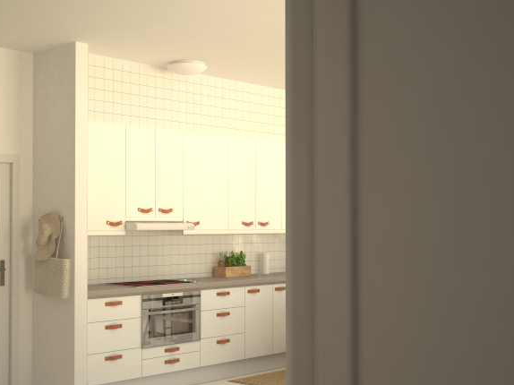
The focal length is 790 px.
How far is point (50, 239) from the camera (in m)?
6.30
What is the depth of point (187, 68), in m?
7.03
